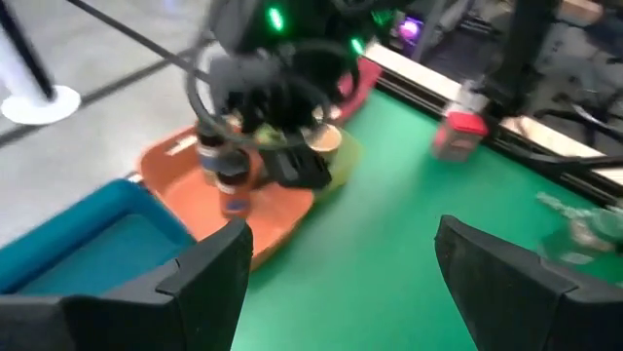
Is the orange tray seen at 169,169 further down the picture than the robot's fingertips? nope
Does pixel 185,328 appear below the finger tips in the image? yep
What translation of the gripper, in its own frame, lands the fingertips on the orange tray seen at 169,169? left by 8.5 inches, then down by 3.3 inches, then forward by 12.8 inches
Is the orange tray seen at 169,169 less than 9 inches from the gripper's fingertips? nope
